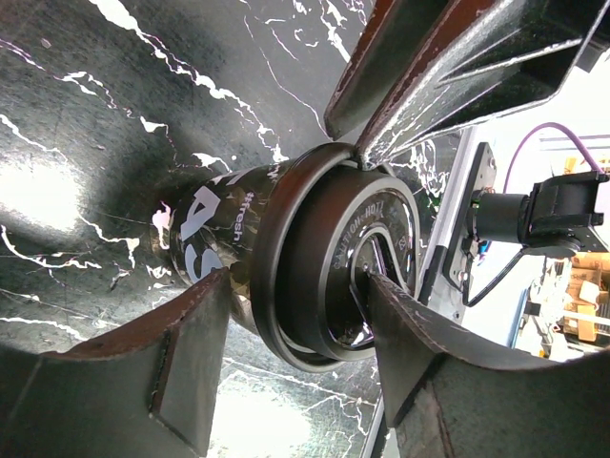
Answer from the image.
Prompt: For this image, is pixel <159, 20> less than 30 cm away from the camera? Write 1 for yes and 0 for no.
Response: 1

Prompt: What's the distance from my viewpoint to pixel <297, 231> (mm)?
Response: 118 mm

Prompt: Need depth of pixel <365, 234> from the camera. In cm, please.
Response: 13.3 cm

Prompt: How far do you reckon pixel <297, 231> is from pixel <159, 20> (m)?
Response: 0.137 m

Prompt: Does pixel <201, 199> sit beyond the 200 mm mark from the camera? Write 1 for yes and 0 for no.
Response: 0

